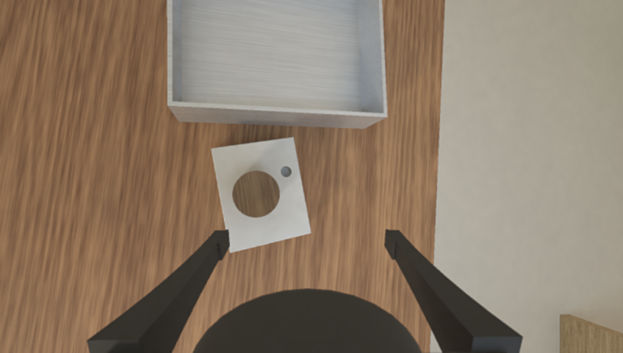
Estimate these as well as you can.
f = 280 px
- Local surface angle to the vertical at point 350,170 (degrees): 90 deg
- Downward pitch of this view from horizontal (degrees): 73 deg
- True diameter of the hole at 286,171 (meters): 0.010 m
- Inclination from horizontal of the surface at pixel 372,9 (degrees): 90 deg
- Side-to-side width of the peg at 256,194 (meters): 0.033 m
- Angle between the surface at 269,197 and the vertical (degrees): 90 deg
